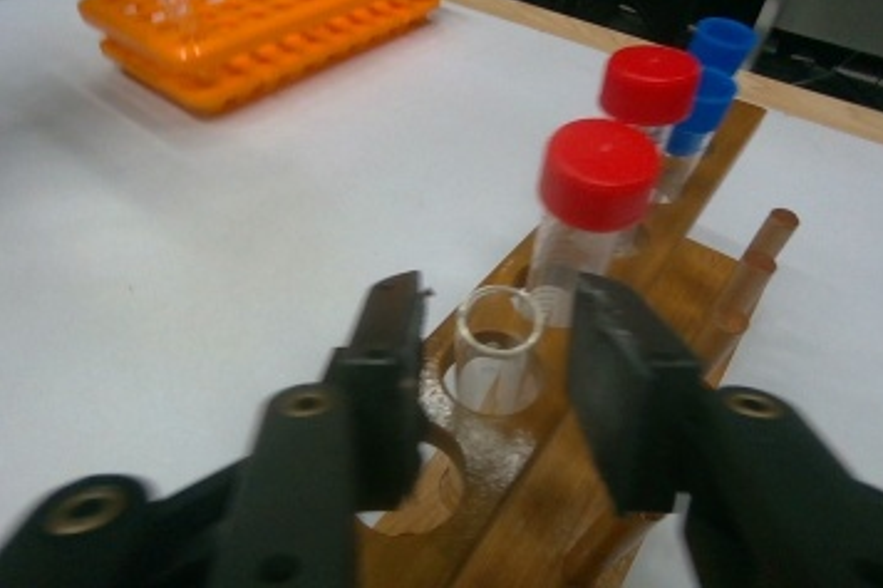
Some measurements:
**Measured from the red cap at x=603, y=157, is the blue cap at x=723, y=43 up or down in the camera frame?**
Up.

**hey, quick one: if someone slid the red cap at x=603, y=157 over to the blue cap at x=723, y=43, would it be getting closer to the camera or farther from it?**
Farther.

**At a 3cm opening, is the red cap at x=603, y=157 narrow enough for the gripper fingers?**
Yes.

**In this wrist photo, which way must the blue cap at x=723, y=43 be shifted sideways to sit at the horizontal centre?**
Left.

